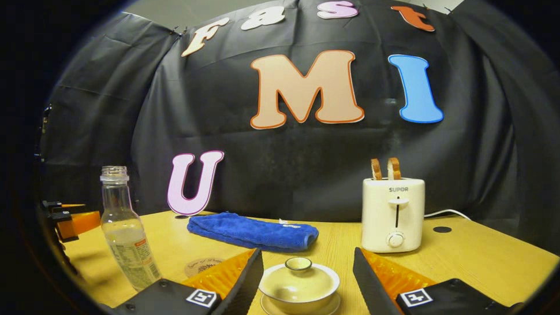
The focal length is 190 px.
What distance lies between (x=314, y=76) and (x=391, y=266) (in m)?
0.665

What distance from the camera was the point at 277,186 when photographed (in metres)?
0.679

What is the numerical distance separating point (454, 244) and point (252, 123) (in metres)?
0.772

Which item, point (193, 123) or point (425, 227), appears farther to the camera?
point (193, 123)

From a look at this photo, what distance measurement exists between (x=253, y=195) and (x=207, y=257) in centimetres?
40.5

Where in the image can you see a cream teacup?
[299, 294]

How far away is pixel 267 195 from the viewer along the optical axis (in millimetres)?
693

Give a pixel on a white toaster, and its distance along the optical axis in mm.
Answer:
(393, 213), 306 mm

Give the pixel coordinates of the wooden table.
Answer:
[490, 259]

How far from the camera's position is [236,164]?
0.725 metres

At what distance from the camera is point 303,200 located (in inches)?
25.61

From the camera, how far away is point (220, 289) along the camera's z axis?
2.92 inches

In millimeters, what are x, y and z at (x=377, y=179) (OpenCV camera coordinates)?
(239, 59, 406)

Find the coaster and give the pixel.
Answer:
(202,265)

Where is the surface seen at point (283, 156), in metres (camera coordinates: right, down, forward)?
(0.013, -0.002, 0.660)

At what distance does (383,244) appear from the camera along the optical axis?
304mm

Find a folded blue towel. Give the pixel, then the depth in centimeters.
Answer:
[253, 232], 41.3 centimeters

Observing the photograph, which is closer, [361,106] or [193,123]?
[361,106]

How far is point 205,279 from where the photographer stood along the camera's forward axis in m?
0.084

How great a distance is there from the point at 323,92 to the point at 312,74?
9.0 centimetres

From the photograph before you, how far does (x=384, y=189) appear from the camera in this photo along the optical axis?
1.068 feet

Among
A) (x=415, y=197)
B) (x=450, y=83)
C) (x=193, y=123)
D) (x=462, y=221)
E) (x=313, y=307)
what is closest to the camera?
(x=313, y=307)
